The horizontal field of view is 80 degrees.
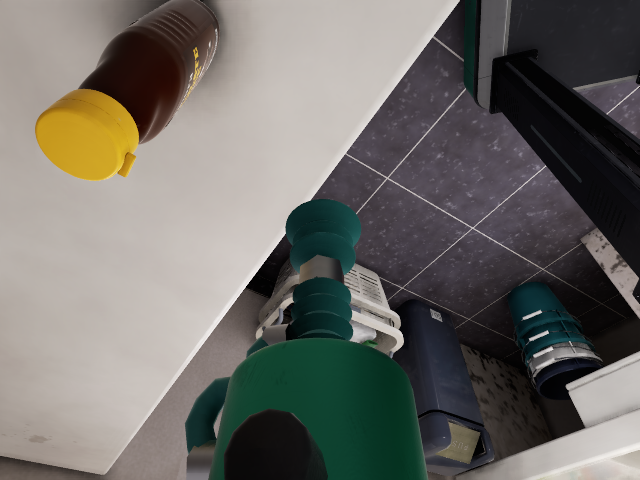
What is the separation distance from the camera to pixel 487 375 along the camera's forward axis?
2.091 metres

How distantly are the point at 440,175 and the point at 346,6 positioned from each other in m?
1.222

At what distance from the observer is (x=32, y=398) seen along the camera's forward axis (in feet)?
2.392

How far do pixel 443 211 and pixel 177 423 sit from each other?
4.050 ft

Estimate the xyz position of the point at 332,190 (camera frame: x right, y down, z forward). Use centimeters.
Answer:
(4.9, -19.4, 148.1)

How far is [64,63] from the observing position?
0.317 metres

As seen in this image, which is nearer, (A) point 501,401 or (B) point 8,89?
(B) point 8,89

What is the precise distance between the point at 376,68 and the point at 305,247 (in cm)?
25.6

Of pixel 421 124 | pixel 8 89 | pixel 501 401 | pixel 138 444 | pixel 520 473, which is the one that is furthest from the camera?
pixel 501 401

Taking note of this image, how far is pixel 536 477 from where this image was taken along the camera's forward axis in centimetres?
138.6

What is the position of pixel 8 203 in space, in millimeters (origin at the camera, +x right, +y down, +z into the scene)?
(-343, -40, 417)

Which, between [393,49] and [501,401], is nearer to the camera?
[393,49]

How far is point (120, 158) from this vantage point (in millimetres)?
179

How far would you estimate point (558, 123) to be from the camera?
2.254 ft

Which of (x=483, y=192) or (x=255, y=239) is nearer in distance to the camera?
(x=255, y=239)

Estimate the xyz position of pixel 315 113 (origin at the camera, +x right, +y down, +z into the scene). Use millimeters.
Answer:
(-4, -114, 342)

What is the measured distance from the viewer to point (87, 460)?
0.950 meters

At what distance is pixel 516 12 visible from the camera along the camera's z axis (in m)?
0.852

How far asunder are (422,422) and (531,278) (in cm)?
86.0

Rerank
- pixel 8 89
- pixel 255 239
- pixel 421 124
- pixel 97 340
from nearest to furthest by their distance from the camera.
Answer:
pixel 8 89
pixel 255 239
pixel 97 340
pixel 421 124

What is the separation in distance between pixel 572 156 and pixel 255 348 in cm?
73.3

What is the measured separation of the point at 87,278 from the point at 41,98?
0.244m

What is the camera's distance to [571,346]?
1489 millimetres
